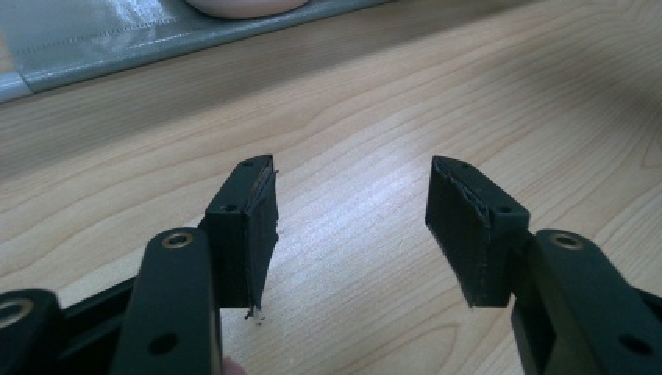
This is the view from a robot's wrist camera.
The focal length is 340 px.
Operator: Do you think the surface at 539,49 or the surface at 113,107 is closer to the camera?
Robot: the surface at 113,107
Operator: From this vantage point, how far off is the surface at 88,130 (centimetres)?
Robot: around 16.0 cm
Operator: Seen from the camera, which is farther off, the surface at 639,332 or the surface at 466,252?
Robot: the surface at 466,252
